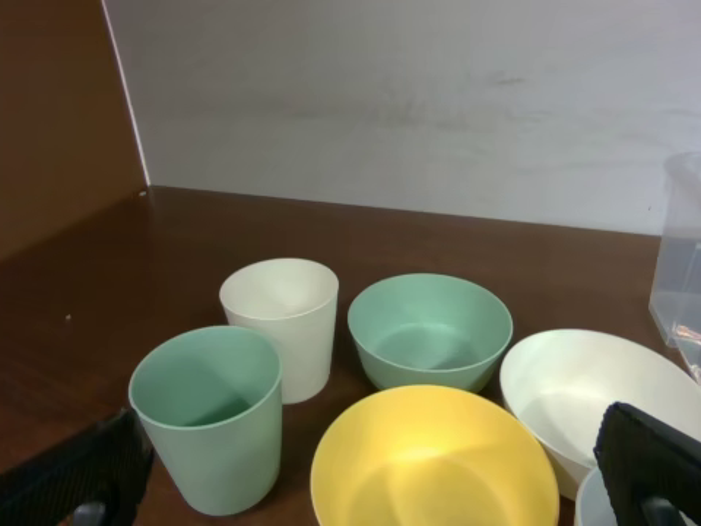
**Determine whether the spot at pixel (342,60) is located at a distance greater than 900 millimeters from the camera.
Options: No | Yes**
No

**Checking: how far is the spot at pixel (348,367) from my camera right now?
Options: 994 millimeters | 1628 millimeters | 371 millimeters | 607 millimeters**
371 millimeters

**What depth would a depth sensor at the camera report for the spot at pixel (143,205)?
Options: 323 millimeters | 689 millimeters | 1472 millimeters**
689 millimeters

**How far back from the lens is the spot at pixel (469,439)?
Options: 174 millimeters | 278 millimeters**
278 millimeters

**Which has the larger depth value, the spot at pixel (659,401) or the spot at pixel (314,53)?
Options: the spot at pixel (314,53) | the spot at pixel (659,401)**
the spot at pixel (314,53)

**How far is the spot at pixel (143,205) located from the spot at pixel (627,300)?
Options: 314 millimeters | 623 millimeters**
623 millimeters

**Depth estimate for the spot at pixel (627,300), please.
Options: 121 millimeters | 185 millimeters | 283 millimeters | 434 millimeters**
434 millimeters

